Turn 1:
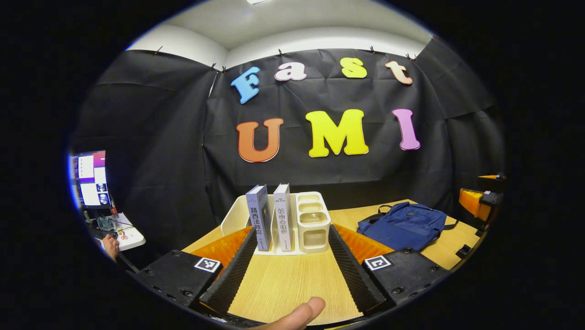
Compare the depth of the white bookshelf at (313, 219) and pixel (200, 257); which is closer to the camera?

Pixel (200, 257) is closest.

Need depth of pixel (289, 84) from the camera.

Its depth is about 80.9 cm.

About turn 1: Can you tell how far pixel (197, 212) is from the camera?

Roughly 76.3 cm.

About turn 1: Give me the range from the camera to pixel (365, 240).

9.8 cm.

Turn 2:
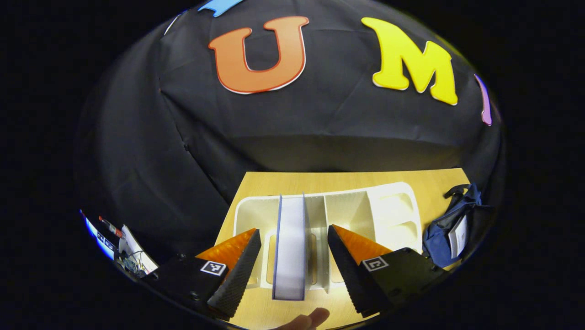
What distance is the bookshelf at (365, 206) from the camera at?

Estimated at 24.1 cm.

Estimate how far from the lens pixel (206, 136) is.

I'd estimate 48.1 cm.

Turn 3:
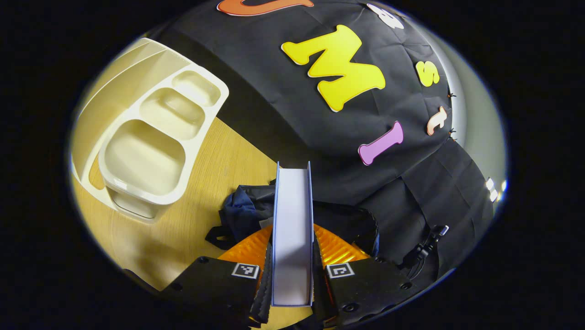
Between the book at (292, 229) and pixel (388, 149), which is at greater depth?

I think pixel (388, 149).

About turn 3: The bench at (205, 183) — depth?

28.8 cm, roughly.

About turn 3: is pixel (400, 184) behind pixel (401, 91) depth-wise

Yes.

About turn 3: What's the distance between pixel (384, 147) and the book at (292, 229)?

I'd say 70.4 cm.

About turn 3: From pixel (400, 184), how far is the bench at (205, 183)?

Around 99.0 cm.

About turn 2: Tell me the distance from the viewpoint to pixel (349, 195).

24.4 cm from the camera.

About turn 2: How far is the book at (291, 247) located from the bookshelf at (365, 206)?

My estimate is 18.2 cm.

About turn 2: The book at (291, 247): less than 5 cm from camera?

No.

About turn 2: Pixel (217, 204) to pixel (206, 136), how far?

I'd say 43.7 cm.

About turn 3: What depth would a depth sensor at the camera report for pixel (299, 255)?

I'd say 9.5 cm.

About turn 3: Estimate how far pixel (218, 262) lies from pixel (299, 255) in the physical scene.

About 6.3 cm, straight-line.

